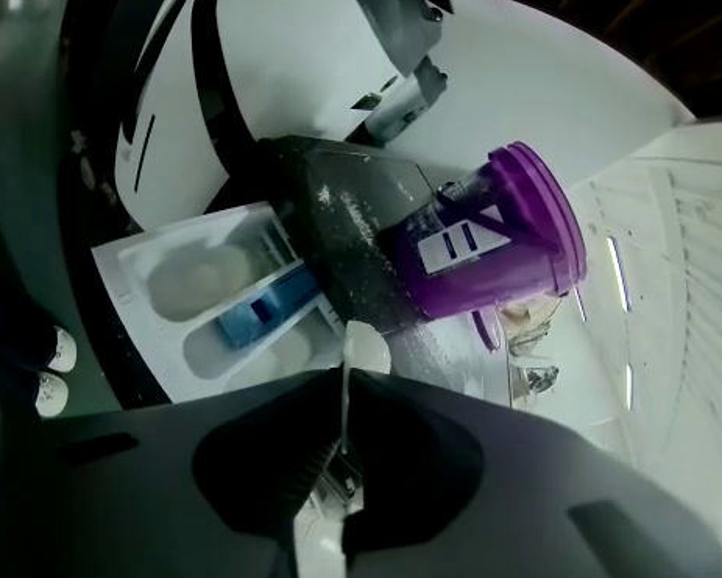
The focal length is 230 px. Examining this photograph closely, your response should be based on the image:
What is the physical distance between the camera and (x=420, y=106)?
0.866 m

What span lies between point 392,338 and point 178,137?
0.504 meters

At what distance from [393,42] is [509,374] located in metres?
0.739

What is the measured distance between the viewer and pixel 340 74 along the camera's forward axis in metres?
0.285

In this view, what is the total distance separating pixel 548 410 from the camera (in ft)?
14.171

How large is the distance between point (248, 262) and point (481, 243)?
0.210 meters

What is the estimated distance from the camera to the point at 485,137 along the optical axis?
3.660 ft

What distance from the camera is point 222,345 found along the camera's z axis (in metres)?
0.150

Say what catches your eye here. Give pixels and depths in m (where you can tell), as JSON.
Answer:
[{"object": "blue insert", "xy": [259, 312], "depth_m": 0.181}, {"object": "white scoop", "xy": [367, 352]}]

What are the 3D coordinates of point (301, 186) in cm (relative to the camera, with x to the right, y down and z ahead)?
(-4.6, -7.9, 16.6)

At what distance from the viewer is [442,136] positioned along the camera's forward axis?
3.949 ft

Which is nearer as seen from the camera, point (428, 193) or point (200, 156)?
point (200, 156)

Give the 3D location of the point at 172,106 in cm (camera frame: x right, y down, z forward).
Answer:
(-34.0, -31.7, 27.1)

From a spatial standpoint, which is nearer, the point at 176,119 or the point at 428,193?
the point at 176,119

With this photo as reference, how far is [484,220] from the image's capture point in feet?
0.603

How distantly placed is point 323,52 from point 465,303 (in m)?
0.393

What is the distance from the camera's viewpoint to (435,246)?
21.7 centimetres

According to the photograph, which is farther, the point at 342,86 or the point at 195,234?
the point at 342,86
